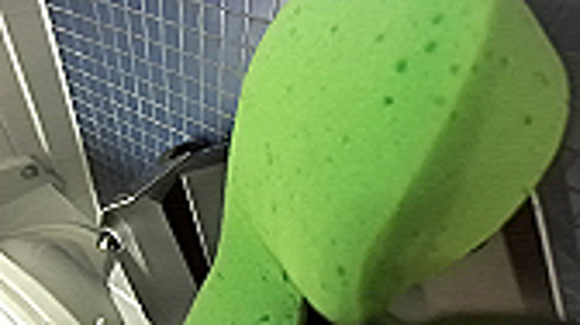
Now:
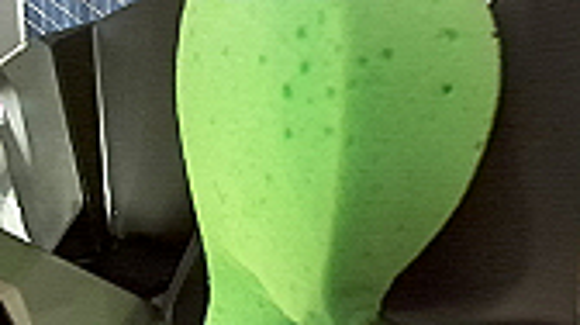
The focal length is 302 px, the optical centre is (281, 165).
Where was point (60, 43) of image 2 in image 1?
[167, 201]
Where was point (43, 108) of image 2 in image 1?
[160, 244]
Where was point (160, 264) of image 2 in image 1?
out of view
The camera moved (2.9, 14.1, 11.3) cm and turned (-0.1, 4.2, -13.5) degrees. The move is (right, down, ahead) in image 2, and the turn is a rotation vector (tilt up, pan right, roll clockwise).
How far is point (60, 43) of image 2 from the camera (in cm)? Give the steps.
In image 1: (167, 201)
Lens distortion: small
With the camera's turn undone = (167, 201) rotated by (0.1, -4.2, 13.5) degrees = (136, 170)
Parallax in y = 170 − 43 = 127 px
Pixels from centre = 170 − 165 = 5 px
Depth = (focal length × move down − pixels from centre × move ahead) ÷ parallax = (302 × 14.1 − 5 × 11.3) ÷ 127 = (4258.2 − 56.5) ÷ 127 = 4201.7 ÷ 127 = 33.1 cm
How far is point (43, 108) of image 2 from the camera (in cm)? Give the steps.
In image 1: (160, 244)
Lens distortion: small
With the camera's turn undone = (160, 244) rotated by (0.1, -4.2, 13.5) degrees = (118, 212)
Parallax in y = 212 − 108 = 104 px
Pixels from centre = 212 − 165 = 47 px
Depth = (focal length × move down − pixels from centre × move ahead) ÷ parallax = (302 × 14.1 − 47 × 11.3) ÷ 104 = (4258.2 − 531.1) ÷ 104 = 3727.1 ÷ 104 = 35.8 cm
